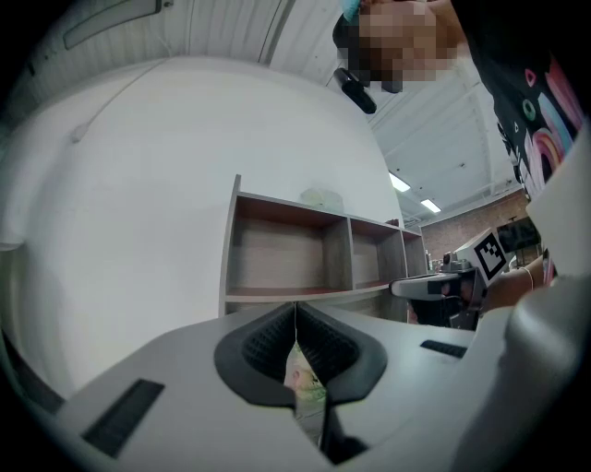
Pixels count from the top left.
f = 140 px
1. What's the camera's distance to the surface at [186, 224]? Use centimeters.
The depth is 33.9 cm.
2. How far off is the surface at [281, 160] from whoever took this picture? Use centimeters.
Its depth is about 50.2 cm.
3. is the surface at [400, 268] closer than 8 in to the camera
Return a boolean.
false
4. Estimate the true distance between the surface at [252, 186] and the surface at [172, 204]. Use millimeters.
approx 256 mm
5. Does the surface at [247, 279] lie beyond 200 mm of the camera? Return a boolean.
true
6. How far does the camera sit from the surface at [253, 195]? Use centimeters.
The camera is 30.3 cm from the surface at [253, 195].
